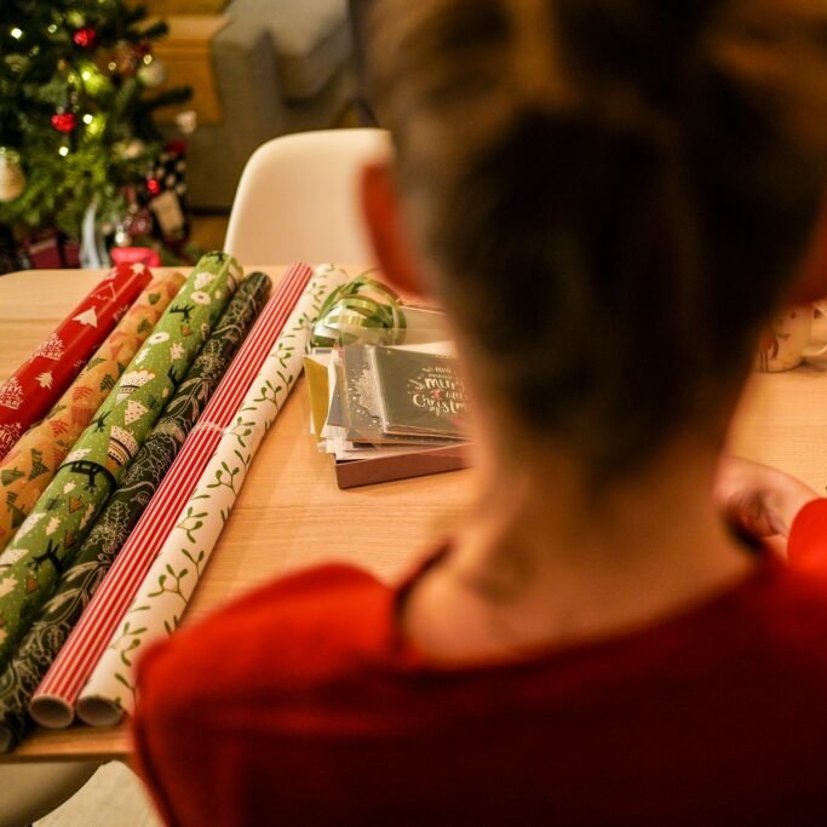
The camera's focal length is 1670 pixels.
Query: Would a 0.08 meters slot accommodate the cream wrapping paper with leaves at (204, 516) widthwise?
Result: Yes
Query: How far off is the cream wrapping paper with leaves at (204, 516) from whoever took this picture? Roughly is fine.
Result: ~1.6 meters
